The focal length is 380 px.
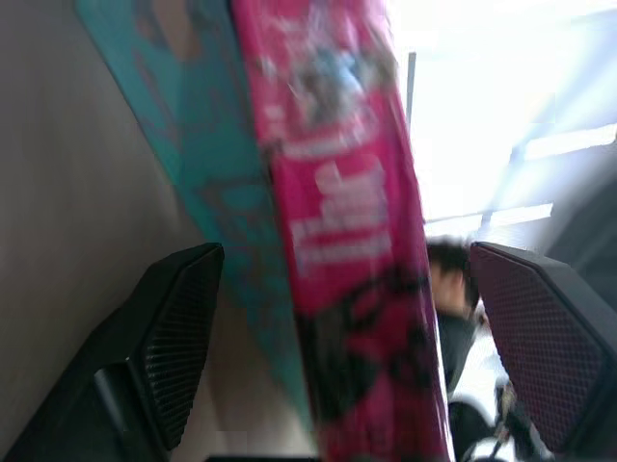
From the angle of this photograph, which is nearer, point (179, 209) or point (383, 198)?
point (383, 198)

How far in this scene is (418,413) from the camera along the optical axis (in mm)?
76

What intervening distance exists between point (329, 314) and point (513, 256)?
43 millimetres

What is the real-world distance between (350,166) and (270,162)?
0.63 inches

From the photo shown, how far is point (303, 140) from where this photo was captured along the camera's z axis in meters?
0.075

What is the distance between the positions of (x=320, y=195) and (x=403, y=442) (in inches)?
2.05

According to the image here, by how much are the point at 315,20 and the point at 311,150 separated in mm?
25

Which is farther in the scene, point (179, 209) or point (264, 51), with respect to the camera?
point (179, 209)

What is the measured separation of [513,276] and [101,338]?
3.18 inches

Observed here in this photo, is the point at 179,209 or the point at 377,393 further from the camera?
the point at 179,209

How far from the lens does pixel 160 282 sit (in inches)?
2.89

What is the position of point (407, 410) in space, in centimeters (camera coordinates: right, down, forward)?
(2.0, 3.6, 7.6)

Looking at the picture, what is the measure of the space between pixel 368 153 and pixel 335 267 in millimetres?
23

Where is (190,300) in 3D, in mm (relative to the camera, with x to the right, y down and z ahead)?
(-24, 14, 78)

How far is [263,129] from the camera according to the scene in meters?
0.076

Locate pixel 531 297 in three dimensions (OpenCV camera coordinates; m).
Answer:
(0.045, 0.013, 0.076)

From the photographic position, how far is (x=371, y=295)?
75mm

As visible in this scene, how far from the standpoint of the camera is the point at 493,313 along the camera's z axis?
0.285 ft

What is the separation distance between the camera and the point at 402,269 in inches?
2.98

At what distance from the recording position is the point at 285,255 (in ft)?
0.253

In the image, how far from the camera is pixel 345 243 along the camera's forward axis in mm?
74
